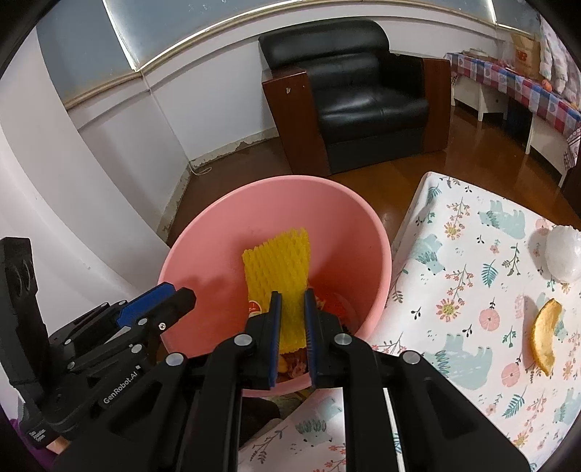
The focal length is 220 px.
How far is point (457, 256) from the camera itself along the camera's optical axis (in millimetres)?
166

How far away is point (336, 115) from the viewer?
82.3 centimetres

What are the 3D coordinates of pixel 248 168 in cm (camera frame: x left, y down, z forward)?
(28.3, -46.3, 139.5)

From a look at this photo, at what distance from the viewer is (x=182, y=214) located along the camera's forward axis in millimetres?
1291

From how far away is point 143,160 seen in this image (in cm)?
107.6

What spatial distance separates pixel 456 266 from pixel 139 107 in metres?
1.69

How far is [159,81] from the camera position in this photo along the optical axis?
107.1 centimetres

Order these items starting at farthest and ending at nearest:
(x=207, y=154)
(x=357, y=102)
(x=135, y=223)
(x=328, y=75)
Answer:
1. (x=207, y=154)
2. (x=328, y=75)
3. (x=357, y=102)
4. (x=135, y=223)

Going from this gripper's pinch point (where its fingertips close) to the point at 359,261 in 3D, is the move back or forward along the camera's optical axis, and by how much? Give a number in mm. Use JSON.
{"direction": "forward", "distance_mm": 98}

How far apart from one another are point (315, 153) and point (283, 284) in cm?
93.4

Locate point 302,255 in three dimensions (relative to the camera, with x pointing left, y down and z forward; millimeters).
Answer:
(-7, 9, 137)

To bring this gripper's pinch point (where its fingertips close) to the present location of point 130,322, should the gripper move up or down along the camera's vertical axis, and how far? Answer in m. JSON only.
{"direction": "down", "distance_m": 0.027}

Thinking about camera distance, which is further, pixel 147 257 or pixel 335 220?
pixel 147 257

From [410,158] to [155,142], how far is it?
5.168 feet

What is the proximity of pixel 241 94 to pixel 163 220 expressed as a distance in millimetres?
1008

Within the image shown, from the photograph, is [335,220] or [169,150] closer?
[335,220]

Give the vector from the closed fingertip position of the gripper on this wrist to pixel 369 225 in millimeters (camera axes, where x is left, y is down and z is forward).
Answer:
(-65, -48, 55)

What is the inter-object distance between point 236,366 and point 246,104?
1699mm

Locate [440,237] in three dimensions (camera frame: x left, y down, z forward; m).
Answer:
(-0.142, -0.001, 0.180)

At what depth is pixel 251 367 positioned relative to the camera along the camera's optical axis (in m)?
0.07

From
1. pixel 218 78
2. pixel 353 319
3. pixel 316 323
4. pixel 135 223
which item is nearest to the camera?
pixel 316 323

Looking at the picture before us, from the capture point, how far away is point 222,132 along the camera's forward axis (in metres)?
1.52

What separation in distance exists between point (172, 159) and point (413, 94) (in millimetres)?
1579

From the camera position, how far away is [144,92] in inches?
41.56

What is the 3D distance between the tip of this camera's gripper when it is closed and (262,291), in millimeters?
23

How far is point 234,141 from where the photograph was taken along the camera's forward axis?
160.3cm

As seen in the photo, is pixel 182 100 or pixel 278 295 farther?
pixel 182 100
